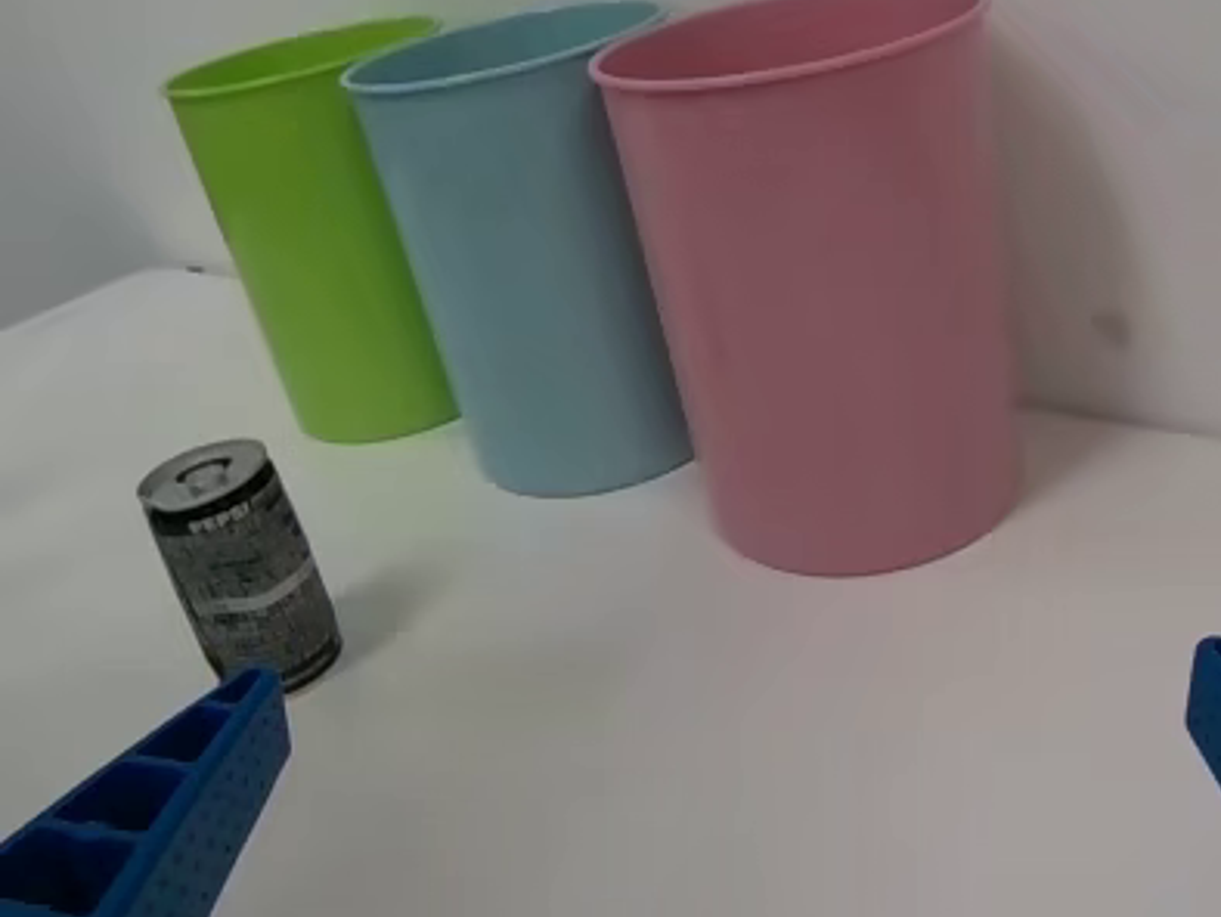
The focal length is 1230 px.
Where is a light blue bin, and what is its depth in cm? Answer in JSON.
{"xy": [531, 243], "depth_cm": 56.8}
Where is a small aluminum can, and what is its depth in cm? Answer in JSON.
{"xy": [246, 562], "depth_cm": 49.5}
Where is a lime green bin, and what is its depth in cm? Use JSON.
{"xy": [308, 227], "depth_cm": 67.1}
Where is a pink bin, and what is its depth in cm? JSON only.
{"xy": [825, 264], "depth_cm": 46.1}
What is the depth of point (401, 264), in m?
0.693
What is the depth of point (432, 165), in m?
0.557
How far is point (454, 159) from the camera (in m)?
0.552
